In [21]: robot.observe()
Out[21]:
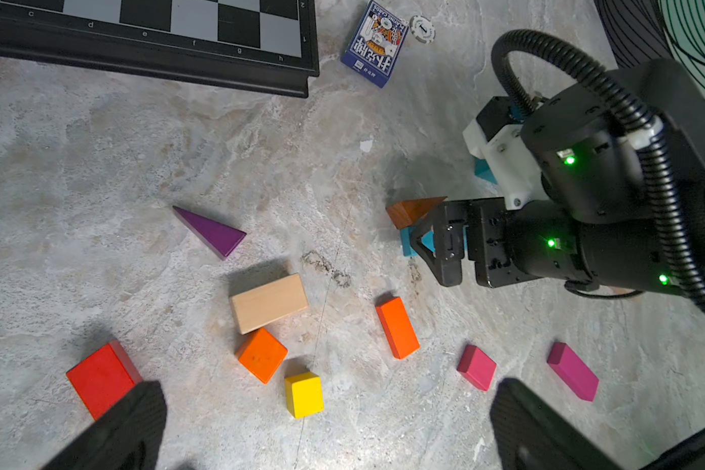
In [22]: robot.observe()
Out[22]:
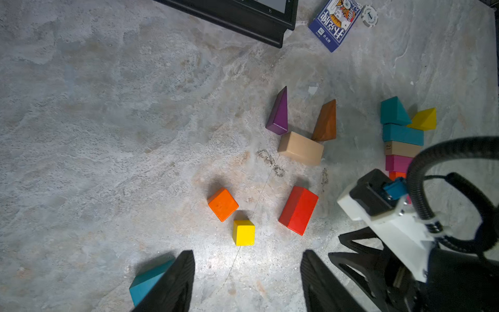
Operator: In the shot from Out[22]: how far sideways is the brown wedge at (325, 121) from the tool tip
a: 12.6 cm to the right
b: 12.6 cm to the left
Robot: a
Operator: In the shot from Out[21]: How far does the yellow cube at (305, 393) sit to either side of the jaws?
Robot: 1.6 cm to the left
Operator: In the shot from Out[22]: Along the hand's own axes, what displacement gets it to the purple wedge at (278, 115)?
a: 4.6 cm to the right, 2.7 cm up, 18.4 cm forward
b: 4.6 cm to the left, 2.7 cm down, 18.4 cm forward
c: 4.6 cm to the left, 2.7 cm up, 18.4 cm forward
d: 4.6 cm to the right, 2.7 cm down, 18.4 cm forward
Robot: a
